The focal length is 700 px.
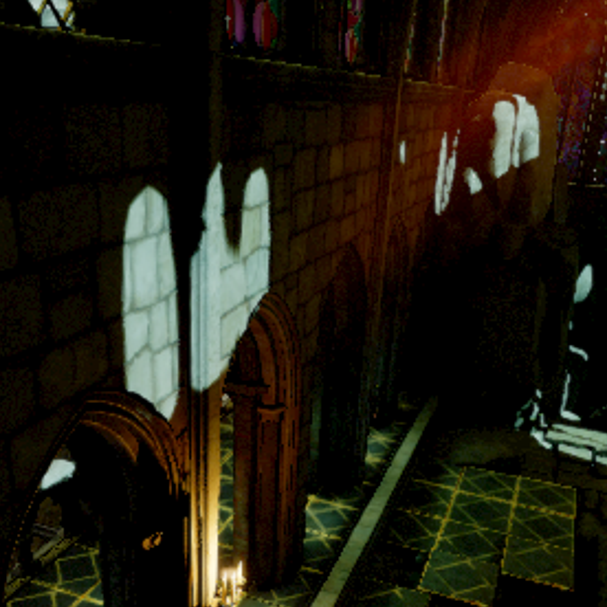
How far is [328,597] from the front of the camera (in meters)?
9.66

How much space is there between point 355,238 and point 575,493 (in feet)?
23.8

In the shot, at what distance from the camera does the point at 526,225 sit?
17062 mm

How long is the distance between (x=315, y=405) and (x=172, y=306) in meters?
6.60

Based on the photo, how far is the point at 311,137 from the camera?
8.27 meters

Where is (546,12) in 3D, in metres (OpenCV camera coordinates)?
(8.62, -10.10, 25.87)

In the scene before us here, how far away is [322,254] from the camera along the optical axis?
9.23 metres

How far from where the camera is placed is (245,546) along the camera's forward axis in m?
9.68

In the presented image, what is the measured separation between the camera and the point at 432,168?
15242 mm

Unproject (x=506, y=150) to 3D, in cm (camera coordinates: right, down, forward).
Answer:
(469, -341, 1650)

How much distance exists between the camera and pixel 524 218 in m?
17.0

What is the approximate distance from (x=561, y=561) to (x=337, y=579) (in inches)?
157

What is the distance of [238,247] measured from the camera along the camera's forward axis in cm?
684

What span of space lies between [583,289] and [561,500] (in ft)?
49.3

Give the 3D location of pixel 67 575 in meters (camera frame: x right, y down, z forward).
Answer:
(-3.47, 4.04, 10.08)

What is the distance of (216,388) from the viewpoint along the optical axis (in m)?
6.48

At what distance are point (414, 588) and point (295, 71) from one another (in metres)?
7.84
